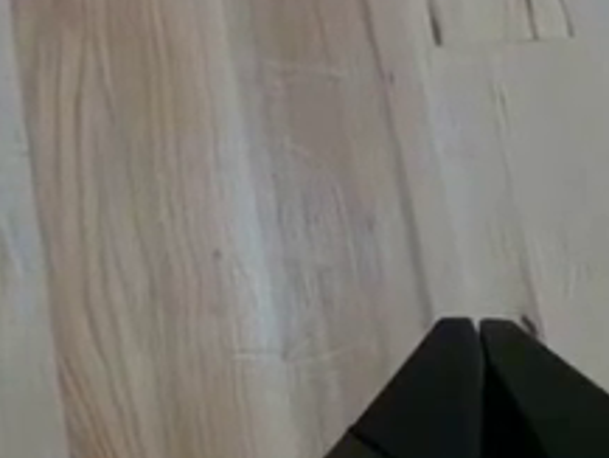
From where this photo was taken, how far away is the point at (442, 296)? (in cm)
Roughly 20.2 cm

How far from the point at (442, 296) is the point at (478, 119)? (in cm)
Roughly 4.3 cm

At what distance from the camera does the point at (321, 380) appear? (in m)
Roughly 0.192 m

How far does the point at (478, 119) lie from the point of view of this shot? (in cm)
Roughly 21.3 cm

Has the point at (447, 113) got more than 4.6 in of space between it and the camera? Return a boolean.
True

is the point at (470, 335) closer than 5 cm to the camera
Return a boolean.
False

